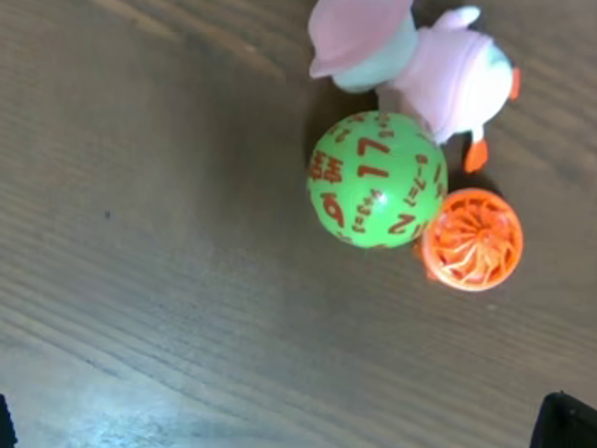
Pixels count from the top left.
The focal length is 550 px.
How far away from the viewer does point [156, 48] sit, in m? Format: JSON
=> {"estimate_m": 0.295}
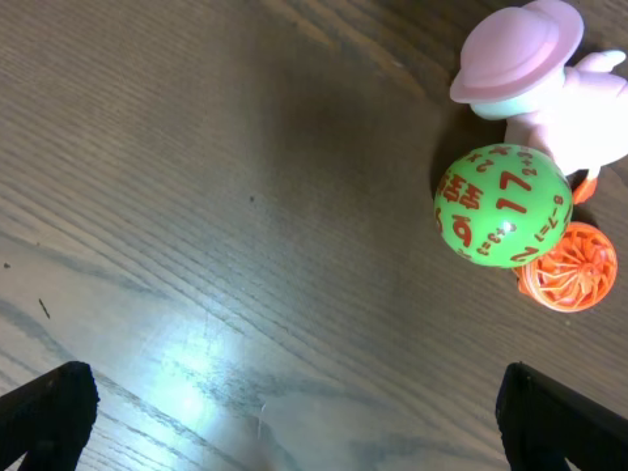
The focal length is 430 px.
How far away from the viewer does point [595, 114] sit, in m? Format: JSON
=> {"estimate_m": 0.224}
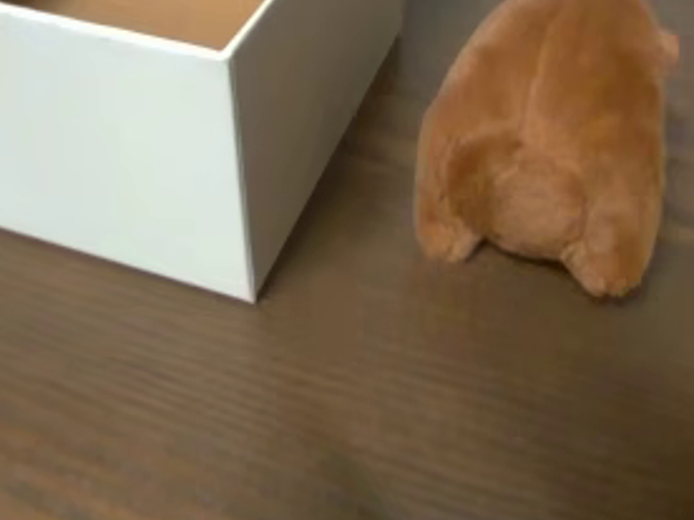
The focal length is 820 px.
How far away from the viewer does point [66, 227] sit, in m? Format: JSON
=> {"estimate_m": 0.288}
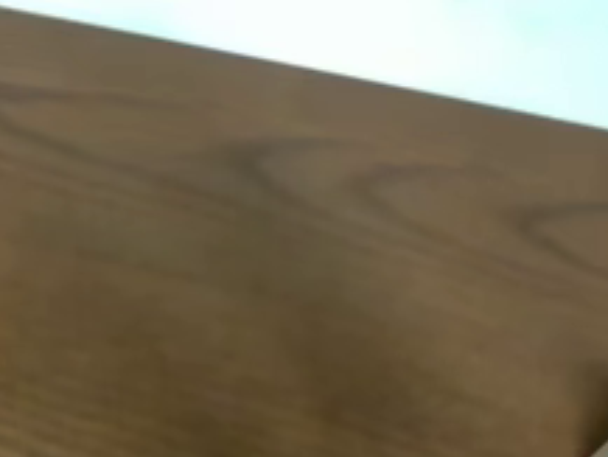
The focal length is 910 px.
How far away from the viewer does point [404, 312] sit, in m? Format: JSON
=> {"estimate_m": 0.585}
